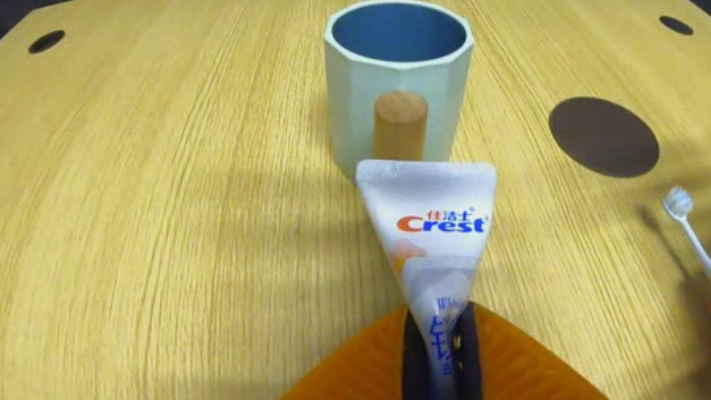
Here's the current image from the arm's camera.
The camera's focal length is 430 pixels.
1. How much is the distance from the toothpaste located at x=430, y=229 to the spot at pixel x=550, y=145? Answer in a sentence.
The distance from the toothpaste located at x=430, y=229 to the spot at pixel x=550, y=145 is 0.213 metres.
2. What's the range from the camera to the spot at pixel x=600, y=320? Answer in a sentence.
The spot at pixel x=600, y=320 lies at roughly 0.225 metres from the camera.
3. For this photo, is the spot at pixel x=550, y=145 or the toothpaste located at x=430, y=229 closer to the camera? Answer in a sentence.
Comparing the spot at pixel x=550, y=145 and the toothpaste located at x=430, y=229, the smaller distance from the camera belongs to the toothpaste located at x=430, y=229.
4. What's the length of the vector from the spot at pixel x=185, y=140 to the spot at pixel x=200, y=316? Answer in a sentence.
The spot at pixel x=185, y=140 and the spot at pixel x=200, y=316 are 0.164 metres apart.
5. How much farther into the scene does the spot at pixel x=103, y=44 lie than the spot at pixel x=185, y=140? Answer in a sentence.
How much farther the spot at pixel x=103, y=44 is than the spot at pixel x=185, y=140 from the camera: 0.111 metres.
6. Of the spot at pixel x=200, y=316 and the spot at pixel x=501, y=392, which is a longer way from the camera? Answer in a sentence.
Of the two, the spot at pixel x=200, y=316 and the spot at pixel x=501, y=392, the farther is the spot at pixel x=200, y=316.
